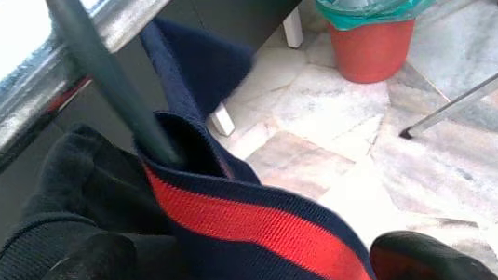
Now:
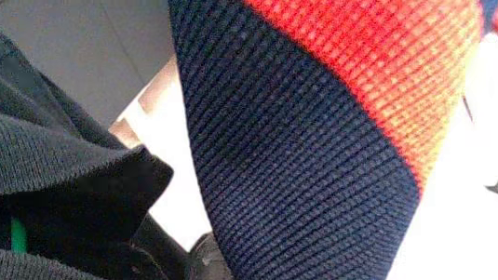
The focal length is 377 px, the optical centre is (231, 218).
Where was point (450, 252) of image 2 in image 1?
out of view
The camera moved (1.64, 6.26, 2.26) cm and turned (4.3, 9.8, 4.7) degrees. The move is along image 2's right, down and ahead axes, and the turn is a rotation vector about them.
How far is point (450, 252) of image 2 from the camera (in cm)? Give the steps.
In image 1: out of view, so can't triangulate
Depth by eye ≈ 74.2 cm
